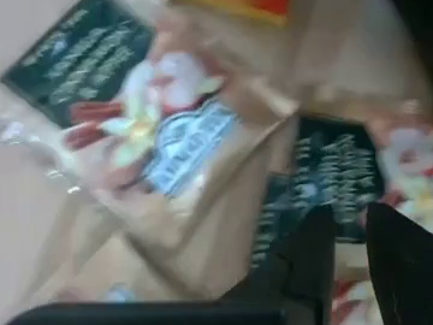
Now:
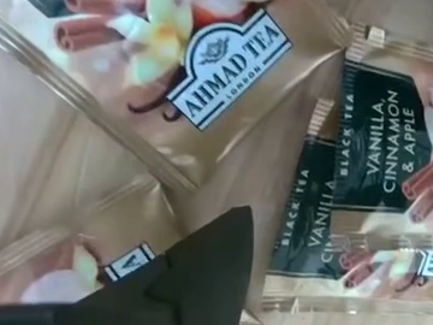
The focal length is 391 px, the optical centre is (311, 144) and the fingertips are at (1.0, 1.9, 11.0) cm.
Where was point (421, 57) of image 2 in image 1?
[371, 106]
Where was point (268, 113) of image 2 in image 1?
[234, 174]
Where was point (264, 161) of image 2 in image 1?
[232, 218]
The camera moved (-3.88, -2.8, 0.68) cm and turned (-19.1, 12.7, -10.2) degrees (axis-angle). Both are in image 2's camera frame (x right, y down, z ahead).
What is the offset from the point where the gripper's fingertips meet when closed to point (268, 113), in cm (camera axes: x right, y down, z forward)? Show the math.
In image 1: (234, 174)
Lens distortion: small
Without the rotation = (234, 174) rotated by (19.1, -12.7, 10.2) degrees = (141, 14)
Shift in x = 141 − 268 = -127 px
Pixels from centre = 141 − 311 = -170 px
Depth = (focal length × move right − pixels from centre × move ahead) / shift = (391 × (-3.88) − (-170) × 0.68) / (-127) = (-1517.08 − (-115.6)) / (-127) = -1401.48 / (-127) = 11.0 cm
Right of the camera = (x − centre x) × depth / focal length = (268 − 311) × 11.0 / 391 = -1.2 cm
Down from the camera = (y − centre y) × depth / focal length = (113 − 144) × 11.0 / 391 = -0.9 cm
Offset = (right, down, depth) − fingertips = (-1.2, -0.9, 11.0) − (1.0, 1.9, 11.0) = (-2.2, -2.8, 0.0) cm
Would the fingertips close on that exact spot? no
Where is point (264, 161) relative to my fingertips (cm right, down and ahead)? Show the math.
In image 1: (232, 218)
Lens distortion: small
Without the rotation = (232, 218) rotated by (19.1, -12.7, 10.2) degrees = (135, 62)
Shift in x = 135 − 264 = -129 px
Pixels from centre = 135 − 311 = -176 px
Depth = (focal length × move right − pixels from centre × move ahead) / shift = (391 × (-3.88) − (-176) × 0.68) / (-129) = (-1517.08 − (-119.68)) / (-129) = -1397.4 / (-129) = 10.8 cm
Right of the camera = (x − centre x) × depth / focal length = (264 − 311) × 10.8 / 391 = -1.3 cm
Down from the camera = (y − centre y) × depth / focal length = (161 − 144) × 10.8 / 391 = 0.5 cm
Offset = (right, down, depth) − fingertips = (-1.3, 0.5, 10.8) − (1.0, 1.9, 11.0) = (-2.3, -1.4, -0.2) cm
Would the fingertips close on that exact spot? maybe
